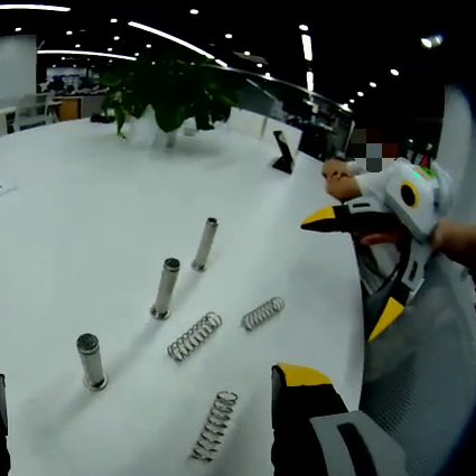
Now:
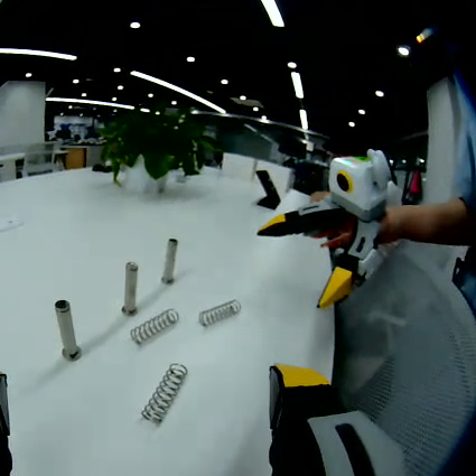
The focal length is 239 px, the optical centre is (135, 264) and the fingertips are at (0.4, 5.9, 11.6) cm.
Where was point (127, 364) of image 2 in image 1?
[166, 392]
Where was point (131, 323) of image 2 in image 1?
[164, 331]
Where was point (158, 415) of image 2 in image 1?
[210, 454]
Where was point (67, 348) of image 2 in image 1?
[90, 377]
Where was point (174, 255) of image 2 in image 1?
[212, 239]
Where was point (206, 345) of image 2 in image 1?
[253, 357]
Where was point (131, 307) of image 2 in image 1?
[163, 309]
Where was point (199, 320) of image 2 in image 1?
[242, 324]
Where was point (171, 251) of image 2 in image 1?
[210, 234]
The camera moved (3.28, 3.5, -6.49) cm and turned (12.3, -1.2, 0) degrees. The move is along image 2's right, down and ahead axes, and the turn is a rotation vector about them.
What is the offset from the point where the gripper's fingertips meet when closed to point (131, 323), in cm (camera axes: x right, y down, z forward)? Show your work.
Match in image 1: (164, 331)
Lens distortion: small
Corrected for the turn = (164, 331) rotated by (-12.3, 1.2, 0) degrees = (172, 391)
Parallax in y = 391 − 323 = 68 px
Pixels from centre = 391 − 264 = 127 px
Depth = (focal length × move down − pixels from centre × move ahead) ÷ parallax = (239 × 3.5 − 127 × (-6.49)) ÷ 68 = (836.5 − (-824.23)) ÷ 68 = 1660.73 ÷ 68 = 24.4 cm
Right of the camera = (x − centre x) × depth ÷ focal length = (131 − 135) × 24.4 ÷ 239 = -0.4 cm
Down from the camera = (y − centre y) × depth ÷ focal length = (323 − 264) × 24.4 ÷ 239 = 6.0 cm
From the fingertips = (right, down, depth) − fingertips = (-0.4, 6.0, 24.4) − (0.4, 5.9, 11.6) = (-0.8, 0.1, 12.8) cm
Would closing now pinch that exact spot? no
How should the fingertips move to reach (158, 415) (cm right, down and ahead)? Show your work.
Match in image 1: (210, 454)
Lens distortion: too large to triangulate
Estimated depth ≈ 15.3 cm
Right of the camera ≈ 1.8 cm
Down from the camera ≈ 11.3 cm
From the fingertips = (right, down, depth) − fingertips = (1.8, 11.3, 15.3) − (0.4, 5.9, 11.6) = (1.4, 5.4, 3.7) cm
Would closing now pinch that exact spot? no
